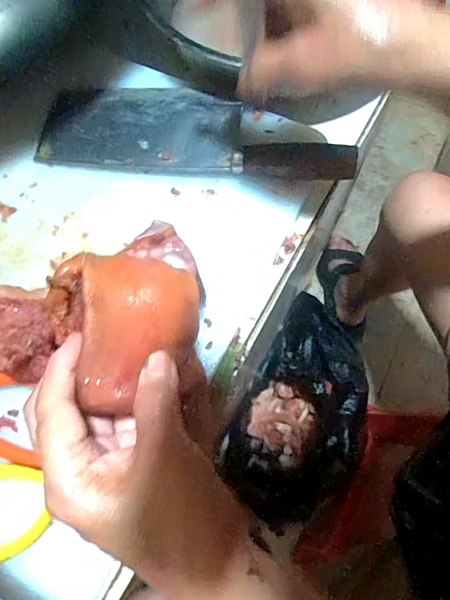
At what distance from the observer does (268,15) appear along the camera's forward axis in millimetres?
233

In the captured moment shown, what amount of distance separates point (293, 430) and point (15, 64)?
788 millimetres

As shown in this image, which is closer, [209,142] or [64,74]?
[209,142]

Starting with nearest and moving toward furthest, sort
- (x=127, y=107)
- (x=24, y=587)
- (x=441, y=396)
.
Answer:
(x=24, y=587)
(x=127, y=107)
(x=441, y=396)

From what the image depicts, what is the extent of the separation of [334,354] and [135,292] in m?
0.597

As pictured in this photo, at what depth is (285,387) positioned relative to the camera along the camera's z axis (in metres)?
0.927

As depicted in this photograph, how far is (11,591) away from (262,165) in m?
0.352

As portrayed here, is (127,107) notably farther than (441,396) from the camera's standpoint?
No

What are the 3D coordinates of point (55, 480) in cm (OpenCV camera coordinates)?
(-7.3, 7.8, 17.8)

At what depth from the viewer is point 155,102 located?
39.7 centimetres

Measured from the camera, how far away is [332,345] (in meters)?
0.754

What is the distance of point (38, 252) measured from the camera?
13.78 inches

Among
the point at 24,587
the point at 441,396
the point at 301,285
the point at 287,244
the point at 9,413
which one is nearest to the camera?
the point at 24,587

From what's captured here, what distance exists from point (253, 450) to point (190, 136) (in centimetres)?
70.2

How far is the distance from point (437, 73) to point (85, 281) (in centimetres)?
21.9

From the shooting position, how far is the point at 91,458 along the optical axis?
0.611 feet

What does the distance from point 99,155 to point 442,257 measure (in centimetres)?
43.6

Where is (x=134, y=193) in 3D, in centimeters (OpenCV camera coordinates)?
(-8.0, -9.4, 36.6)

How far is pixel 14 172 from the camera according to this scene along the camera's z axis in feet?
1.253

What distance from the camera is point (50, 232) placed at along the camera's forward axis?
1.174 ft

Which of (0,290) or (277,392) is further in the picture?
(277,392)

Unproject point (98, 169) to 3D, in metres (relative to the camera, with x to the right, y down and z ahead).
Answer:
(-0.114, -0.118, 0.373)

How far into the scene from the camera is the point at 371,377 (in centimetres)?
96.5
